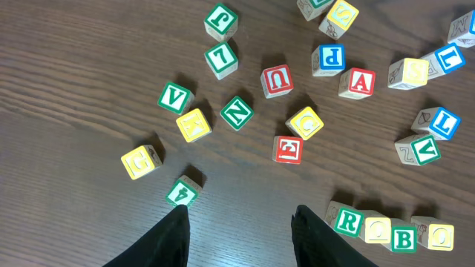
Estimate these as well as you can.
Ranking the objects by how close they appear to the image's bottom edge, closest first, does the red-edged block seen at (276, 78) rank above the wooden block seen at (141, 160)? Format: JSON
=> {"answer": "no"}
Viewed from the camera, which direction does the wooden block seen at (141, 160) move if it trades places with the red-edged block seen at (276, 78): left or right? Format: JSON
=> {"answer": "right"}
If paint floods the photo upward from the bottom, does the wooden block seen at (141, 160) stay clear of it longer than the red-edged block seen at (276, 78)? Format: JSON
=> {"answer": "no"}
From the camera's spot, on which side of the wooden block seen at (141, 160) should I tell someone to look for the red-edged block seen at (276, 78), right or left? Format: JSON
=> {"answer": "right"}
